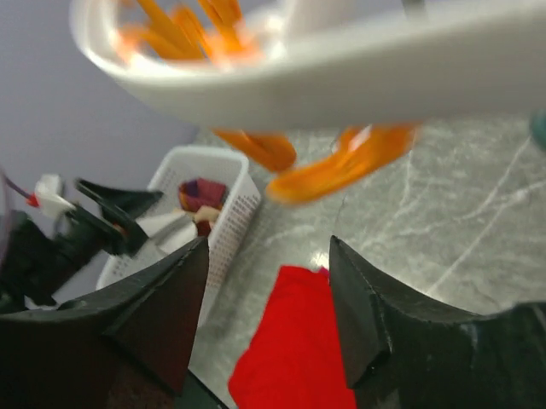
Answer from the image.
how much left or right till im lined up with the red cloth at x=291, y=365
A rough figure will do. 21 mm right
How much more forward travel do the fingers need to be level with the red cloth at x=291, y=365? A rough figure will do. 35 mm
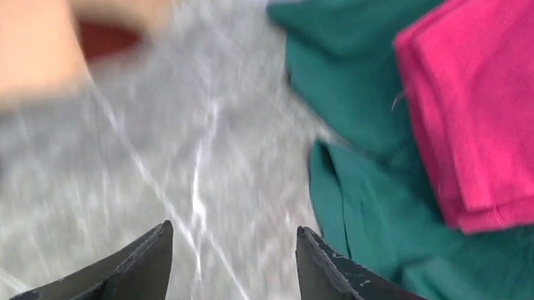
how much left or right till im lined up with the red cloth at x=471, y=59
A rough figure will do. 232 mm right
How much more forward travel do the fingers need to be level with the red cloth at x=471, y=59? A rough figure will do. 259 mm
